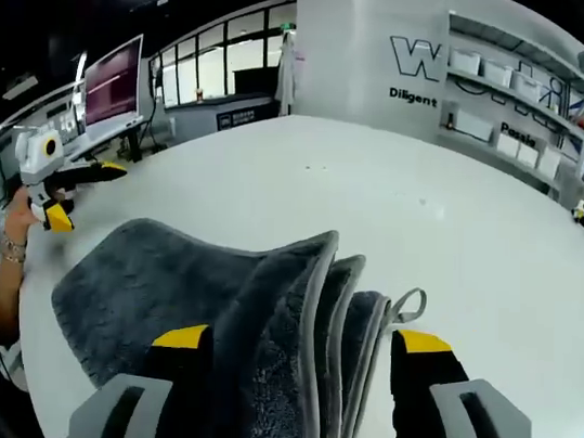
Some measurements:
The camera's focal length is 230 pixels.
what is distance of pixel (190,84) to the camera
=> 438.6 cm.
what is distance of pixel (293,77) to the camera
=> 219.9 cm.
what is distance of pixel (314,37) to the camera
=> 201.1 cm.
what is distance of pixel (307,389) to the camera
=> 8.0 cm.
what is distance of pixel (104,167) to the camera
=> 26.6 cm.
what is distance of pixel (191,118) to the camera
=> 214.8 cm.
